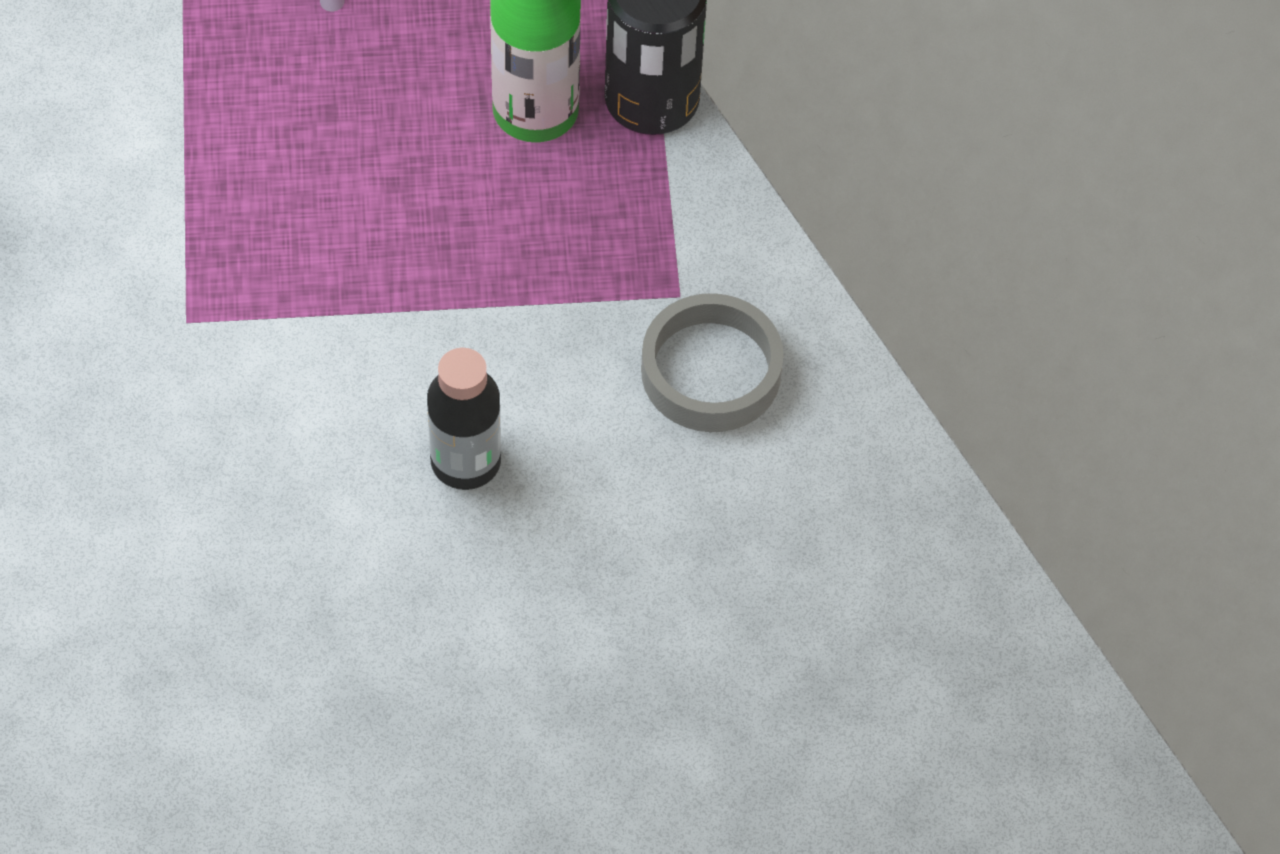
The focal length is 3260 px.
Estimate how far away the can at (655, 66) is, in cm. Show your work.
Real span ≈ 6.5 cm
Opposite edges: (605, 65), (701, 68)
Apparent span = sqrt((701 - 605)^2 + (68 - 65)^2) = 96 px
Distance from the camera = focal length * real span / apparent span = 3260 * 6.5 / 96 = 220.7 cm
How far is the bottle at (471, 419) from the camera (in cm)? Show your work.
Real span ≈ 4.5 cm
Opposite edges: (428, 419), (500, 419)
Apparent span = 500 - 428 = 72 px
Distance from the camera = focal length * real span / apparent span = 3260 * 4.5 / 72 = 203.8 cm
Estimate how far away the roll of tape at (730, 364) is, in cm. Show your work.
Real span ≈ 9.1 cm
Opposite edges: (642, 355), (781, 370)
Apparent span = sqrt((781 - 642)^2 + (370 - 355)^2) = 140 px
Distance from the camera = focal length * real span / apparent span = 3260 * 9.1 / 140 = 211.9 cm
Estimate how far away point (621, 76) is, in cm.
219.4
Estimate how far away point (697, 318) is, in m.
2.158
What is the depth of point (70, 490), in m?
2.087
